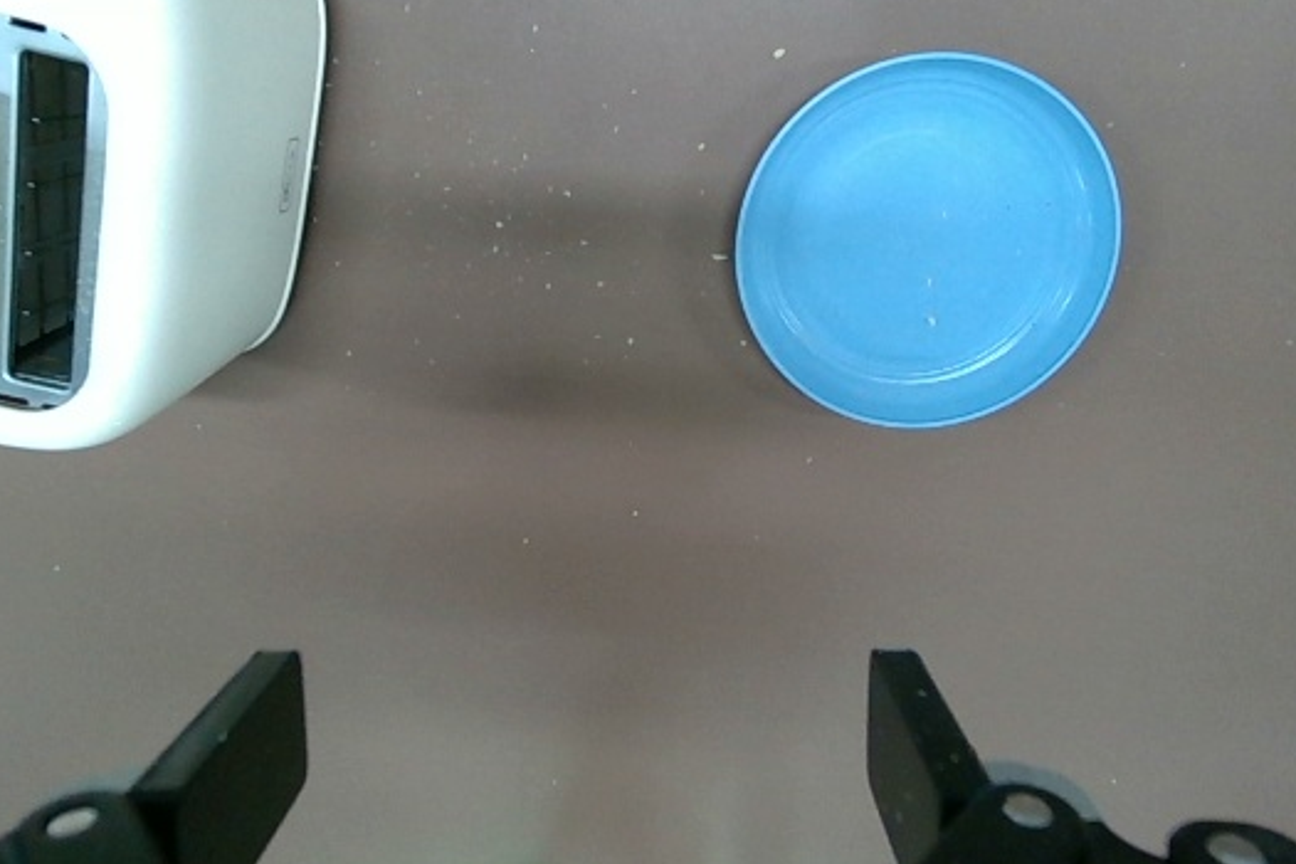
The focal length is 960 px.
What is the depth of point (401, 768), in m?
0.622
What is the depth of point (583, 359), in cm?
53.8
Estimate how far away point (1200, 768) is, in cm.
61.3
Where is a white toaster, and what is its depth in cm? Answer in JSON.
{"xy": [139, 20], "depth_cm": 33.2}
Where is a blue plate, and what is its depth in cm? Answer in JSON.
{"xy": [929, 235], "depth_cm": 50.9}
